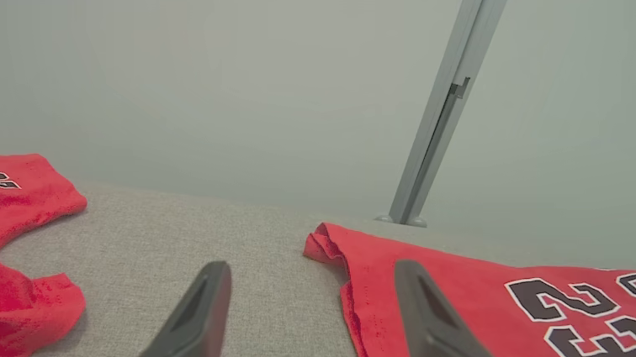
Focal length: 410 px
Prompt: how far away is the surface at x=511, y=304 from the surface at x=177, y=214
Tell me briefly.
Response: Looks like 0.281 metres.

Prompt: how far away is the surface at x=64, y=49 from the surface at x=66, y=350
Tell me briefly.
Response: Looks like 0.519 metres.

Prompt: how far away is the surface at x=137, y=324 from the surface at x=608, y=90
Tell me briefly.
Response: Looks like 0.810 metres.

Prompt: Compute the depth of the surface at x=147, y=21 in camera coordinates. Tell me briefly.
Response: I'd say 0.589 metres.

